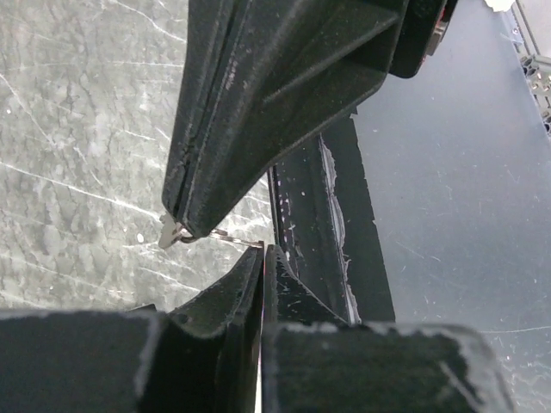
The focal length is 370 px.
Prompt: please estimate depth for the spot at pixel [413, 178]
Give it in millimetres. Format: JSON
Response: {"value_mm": 483}

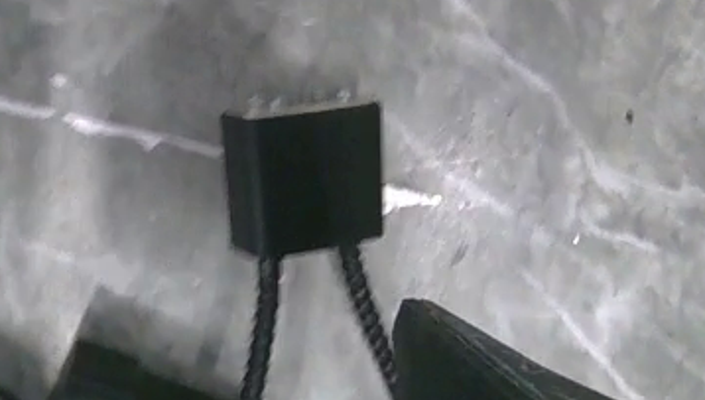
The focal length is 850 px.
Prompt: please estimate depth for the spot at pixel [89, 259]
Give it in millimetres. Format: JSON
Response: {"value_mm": 201}

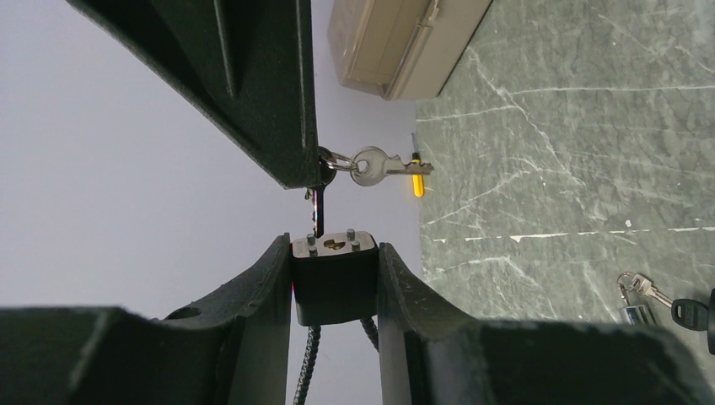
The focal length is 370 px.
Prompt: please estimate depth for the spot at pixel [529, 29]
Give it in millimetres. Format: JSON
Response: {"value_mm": 525}

